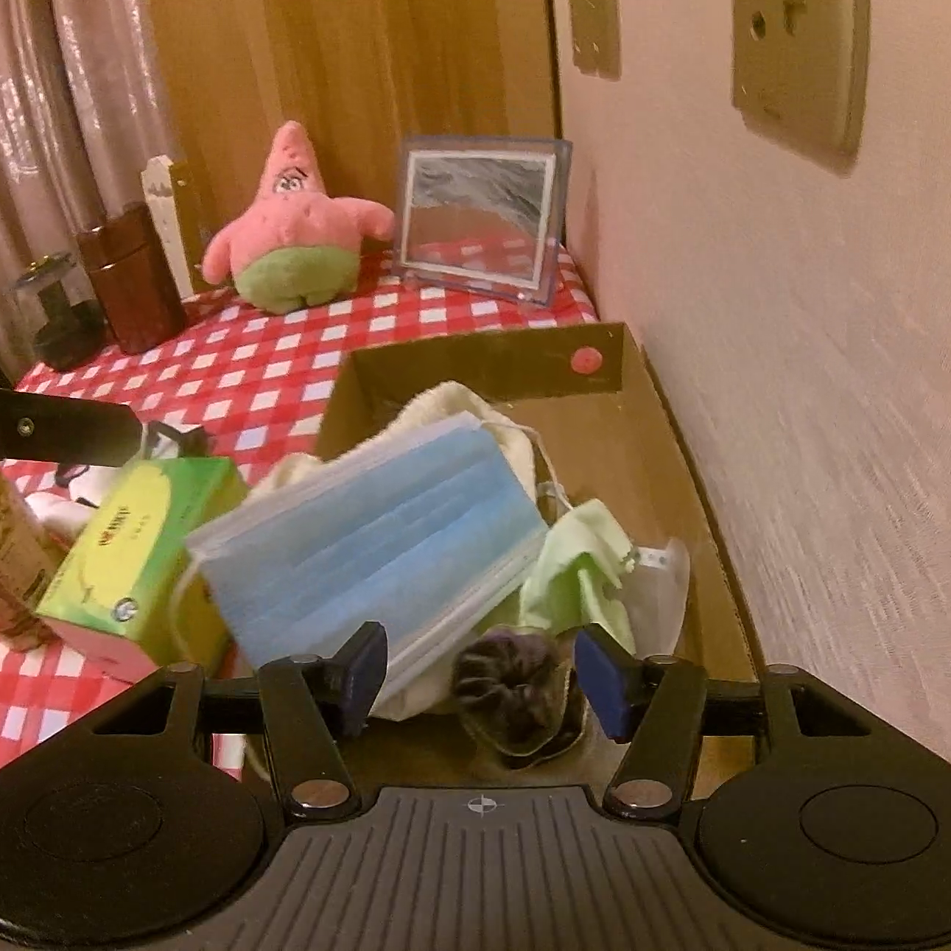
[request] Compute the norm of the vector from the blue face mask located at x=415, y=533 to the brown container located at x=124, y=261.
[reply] The segment joining the blue face mask located at x=415, y=533 and the brown container located at x=124, y=261 has a length of 60.4cm.
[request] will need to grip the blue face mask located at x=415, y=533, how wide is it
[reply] The blue face mask located at x=415, y=533 has a width of 9.2cm.
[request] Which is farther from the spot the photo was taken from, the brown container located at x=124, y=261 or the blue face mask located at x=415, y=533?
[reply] Between the blue face mask located at x=415, y=533 and the brown container located at x=124, y=261, the one that lies farther from the camera is the brown container.
